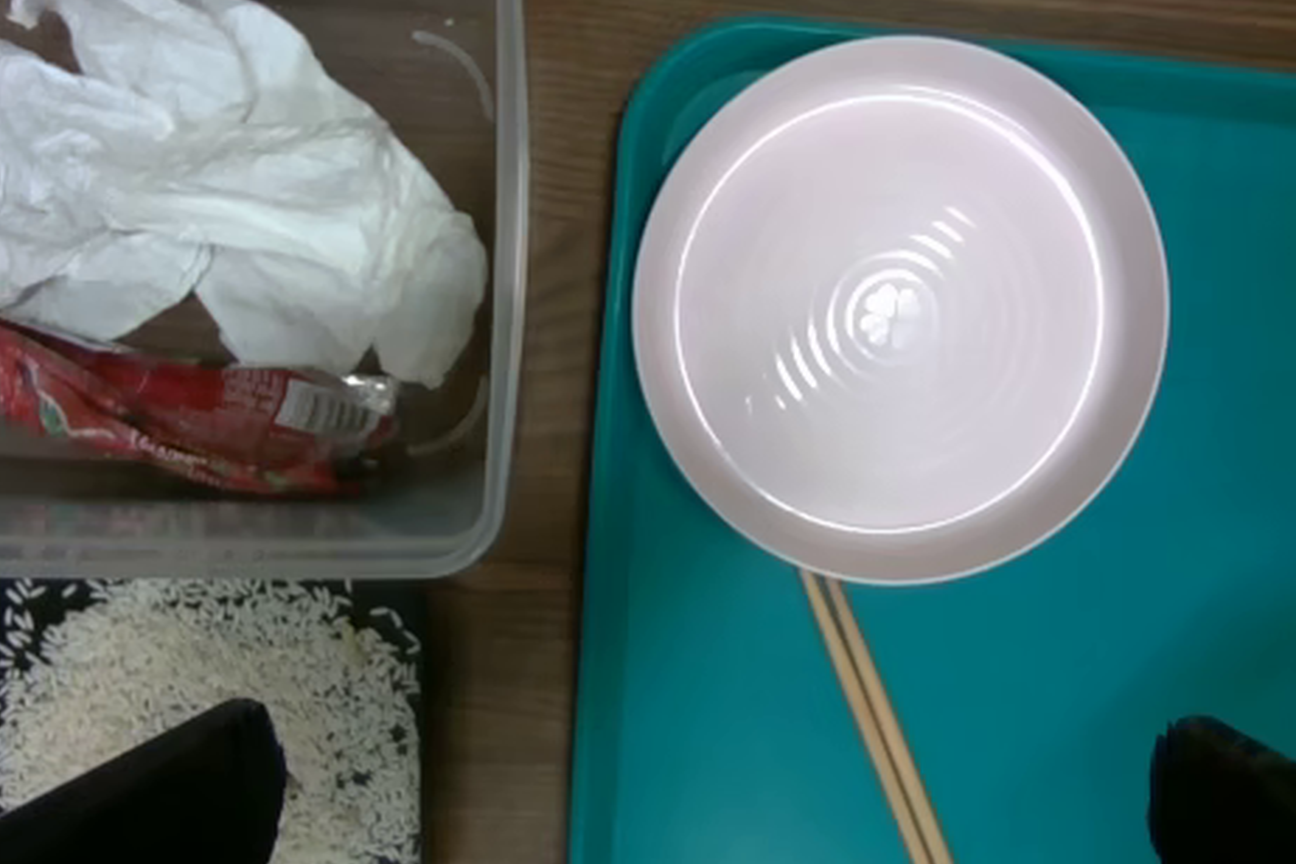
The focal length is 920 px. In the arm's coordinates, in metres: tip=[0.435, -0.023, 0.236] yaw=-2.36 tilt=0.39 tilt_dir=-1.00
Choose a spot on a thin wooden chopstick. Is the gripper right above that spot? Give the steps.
Thin wooden chopstick: at (859, 677)
Going straight down, the gripper lands at: (661, 471)
Error right in the picture ~ 0.075 m
Error up in the picture ~ -0.079 m
Picture right, in the arm's axes = (cos(yaw), sin(yaw)) = (cos(-2.36), sin(-2.36)) = (-0.710, -0.704)
Picture up, in the arm's axes = (-sin(yaw), cos(yaw)) = (0.704, -0.710)
Move = error right * picture right + error up * picture up = 0.075 * (-0.710, -0.704) + (-0.079) * (0.704, -0.710) = (-0.109, 0.003) m
Target = tip + move = (0.435, -0.023) + (-0.109, 0.003) = (0.326, -0.020) m
Distance to move = sqrt((-0.109)**2 + 0.003**2) = 0.109 m
Lined up (within 0.02 m)? 0.109 >= 0.02, so no
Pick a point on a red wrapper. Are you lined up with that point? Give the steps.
Red wrapper: at (248, 427)
Going straight down, the gripper lands at: (661, 471)
Error right in the picture ~ -0.138 m
Error up in the picture ~ 0.017 m
Picture right, in the arm's axes = (cos(yaw), sin(yaw)) = (cos(-2.36), sin(-2.36)) = (-0.710, -0.704)
Picture up, in the arm's axes = (-sin(yaw), cos(yaw)) = (0.704, -0.710)
Move = error right * picture right + error up * picture up = -0.138 * (-0.710, -0.704) + 0.017 * (0.704, -0.710) = (0.110, 0.085) m
Target = tip + move = (0.435, -0.023) + (0.110, 0.085) = (0.545, 0.062) m
Distance to move = sqrt(0.110**2 + 0.085**2) = 0.139 m
Lined up (within 0.02 m)? 0.139 >= 0.02, so no
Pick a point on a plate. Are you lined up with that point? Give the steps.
Plate: at (901, 284)
Going straight down, the gripper lands at: (661, 471)
Error right in the picture ~ 0.085 m
Error up in the picture ~ 0.068 m
Picture right, in the arm's axes = (cos(yaw), sin(yaw)) = (cos(-2.36), sin(-2.36)) = (-0.710, -0.704)
Picture up, in the arm's axes = (-sin(yaw), cos(yaw)) = (0.704, -0.710)
Move = error right * picture right + error up * picture up = 0.085 * (-0.710, -0.704) + 0.068 * (0.704, -0.710) = (-0.012, -0.108) m
Target = tip + move = (0.435, -0.023) + (-0.012, -0.108) = (0.423, -0.131) m
Distance to move = sqrt((-0.012)**2 + (-0.108)**2) = 0.109 m
Lined up (within 0.02 m)? 0.109 >= 0.02, so no
